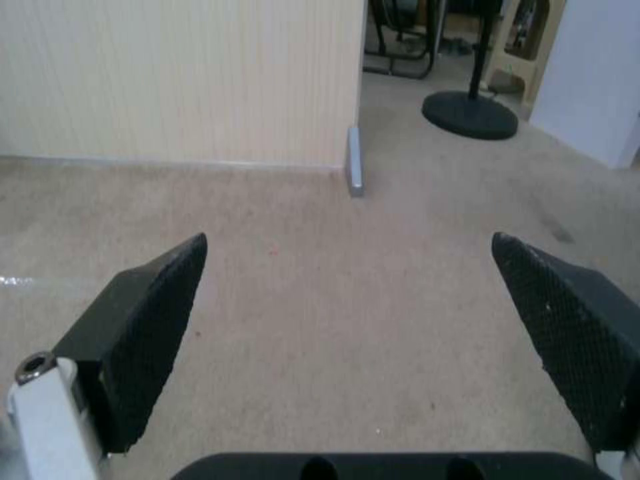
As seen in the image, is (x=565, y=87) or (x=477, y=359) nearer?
(x=477, y=359)

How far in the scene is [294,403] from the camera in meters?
0.480

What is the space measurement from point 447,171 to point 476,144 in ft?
0.890

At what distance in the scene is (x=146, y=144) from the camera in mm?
969

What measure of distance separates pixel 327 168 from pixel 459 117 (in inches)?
25.63

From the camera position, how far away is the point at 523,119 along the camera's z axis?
144.5 centimetres

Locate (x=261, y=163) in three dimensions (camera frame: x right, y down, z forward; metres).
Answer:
(-0.186, -0.178, 1.001)

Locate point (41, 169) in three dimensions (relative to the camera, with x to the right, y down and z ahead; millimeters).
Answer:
(-797, -153, 920)

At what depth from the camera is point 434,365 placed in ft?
1.763

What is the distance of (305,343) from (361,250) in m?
0.245

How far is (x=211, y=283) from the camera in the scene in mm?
643

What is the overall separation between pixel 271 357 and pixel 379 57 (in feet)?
6.398

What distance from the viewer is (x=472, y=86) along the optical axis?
4.720 ft

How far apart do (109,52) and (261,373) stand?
2.544 feet

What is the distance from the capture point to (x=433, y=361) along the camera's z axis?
0.544 m

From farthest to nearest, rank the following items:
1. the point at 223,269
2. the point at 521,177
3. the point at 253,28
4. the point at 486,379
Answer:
the point at 521,177 > the point at 253,28 > the point at 223,269 > the point at 486,379

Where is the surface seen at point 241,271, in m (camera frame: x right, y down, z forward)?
(-0.166, 0.047, 0.671)

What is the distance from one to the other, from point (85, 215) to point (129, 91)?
0.289 metres

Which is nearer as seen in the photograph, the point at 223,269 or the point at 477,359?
the point at 477,359

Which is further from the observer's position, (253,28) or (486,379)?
(253,28)

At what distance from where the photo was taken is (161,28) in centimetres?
82.1

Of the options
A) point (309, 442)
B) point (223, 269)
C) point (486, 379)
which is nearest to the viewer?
point (309, 442)

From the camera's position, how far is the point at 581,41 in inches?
45.76
